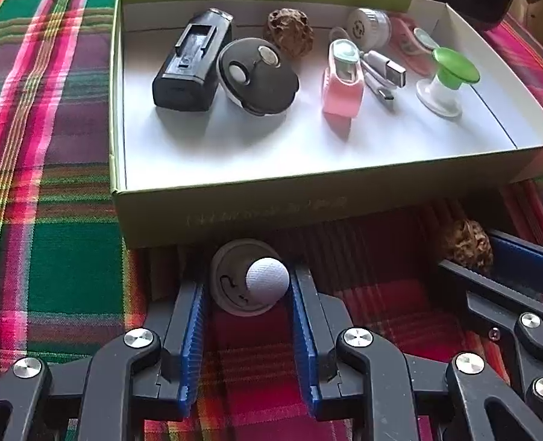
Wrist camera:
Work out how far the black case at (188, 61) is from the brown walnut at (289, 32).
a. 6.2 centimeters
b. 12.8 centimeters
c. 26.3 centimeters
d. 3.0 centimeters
a
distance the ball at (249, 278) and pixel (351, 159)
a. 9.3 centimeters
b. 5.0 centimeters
a
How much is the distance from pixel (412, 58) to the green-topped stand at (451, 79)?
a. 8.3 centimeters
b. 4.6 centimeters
b
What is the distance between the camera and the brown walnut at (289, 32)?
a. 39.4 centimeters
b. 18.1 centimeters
b
